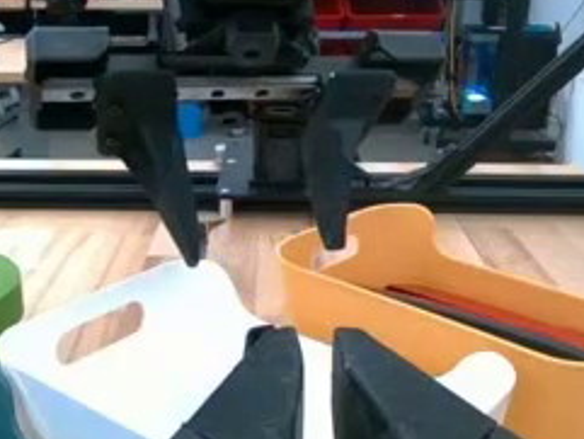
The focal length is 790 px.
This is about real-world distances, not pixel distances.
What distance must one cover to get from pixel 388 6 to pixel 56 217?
348.6 cm

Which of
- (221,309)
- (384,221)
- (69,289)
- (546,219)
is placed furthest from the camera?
(546,219)

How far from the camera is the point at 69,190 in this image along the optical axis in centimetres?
77.3

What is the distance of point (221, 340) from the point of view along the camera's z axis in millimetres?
405

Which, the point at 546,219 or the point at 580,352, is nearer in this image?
the point at 580,352

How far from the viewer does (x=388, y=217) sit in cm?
52.1

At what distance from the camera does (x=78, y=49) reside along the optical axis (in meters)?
0.304

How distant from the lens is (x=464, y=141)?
753mm

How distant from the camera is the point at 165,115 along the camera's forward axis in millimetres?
318

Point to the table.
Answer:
[267,246]

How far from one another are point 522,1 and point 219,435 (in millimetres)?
3818

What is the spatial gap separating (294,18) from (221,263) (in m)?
0.332

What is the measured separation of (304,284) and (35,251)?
1.034ft

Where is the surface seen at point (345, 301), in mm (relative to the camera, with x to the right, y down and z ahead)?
(27, 43, 414)

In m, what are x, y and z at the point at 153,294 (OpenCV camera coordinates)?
(-0.074, 0.040, 0.412)

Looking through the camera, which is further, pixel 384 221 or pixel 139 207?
pixel 139 207

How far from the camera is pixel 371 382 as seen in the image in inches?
3.47

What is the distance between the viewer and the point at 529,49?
12.236 ft
